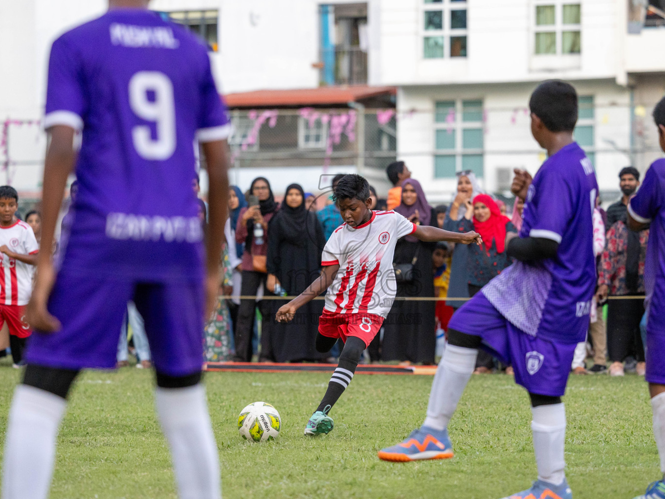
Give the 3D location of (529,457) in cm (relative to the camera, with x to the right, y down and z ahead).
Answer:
(119, 126, 578)

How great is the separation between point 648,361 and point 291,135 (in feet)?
74.9

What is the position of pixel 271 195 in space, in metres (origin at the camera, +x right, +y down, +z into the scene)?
(-0.86, -0.76, 13.50)

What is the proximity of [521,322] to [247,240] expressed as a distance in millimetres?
9280

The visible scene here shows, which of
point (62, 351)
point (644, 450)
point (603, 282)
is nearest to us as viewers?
point (62, 351)

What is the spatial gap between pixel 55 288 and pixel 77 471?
8.27 ft

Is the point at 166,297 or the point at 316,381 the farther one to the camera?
the point at 316,381

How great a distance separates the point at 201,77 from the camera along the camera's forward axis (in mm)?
3323

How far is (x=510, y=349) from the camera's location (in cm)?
450

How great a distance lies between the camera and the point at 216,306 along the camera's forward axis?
42.7ft

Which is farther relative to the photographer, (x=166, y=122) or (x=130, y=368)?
(x=130, y=368)

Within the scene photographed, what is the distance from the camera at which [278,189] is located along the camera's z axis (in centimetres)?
2709

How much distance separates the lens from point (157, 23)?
329cm

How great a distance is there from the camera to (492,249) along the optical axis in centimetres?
1207

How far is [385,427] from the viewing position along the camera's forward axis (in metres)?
7.23

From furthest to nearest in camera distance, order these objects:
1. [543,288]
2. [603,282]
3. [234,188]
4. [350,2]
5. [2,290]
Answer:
[350,2]
[234,188]
[603,282]
[2,290]
[543,288]

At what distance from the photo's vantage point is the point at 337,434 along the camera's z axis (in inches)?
270

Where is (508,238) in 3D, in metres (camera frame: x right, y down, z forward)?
(0.85, -0.06, 4.64)

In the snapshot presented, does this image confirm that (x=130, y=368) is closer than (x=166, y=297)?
No

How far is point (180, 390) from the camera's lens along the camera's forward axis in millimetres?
3346

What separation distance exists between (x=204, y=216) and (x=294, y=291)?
286 cm

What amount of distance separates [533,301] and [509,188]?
1745 centimetres

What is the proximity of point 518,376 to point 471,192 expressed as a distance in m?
8.33
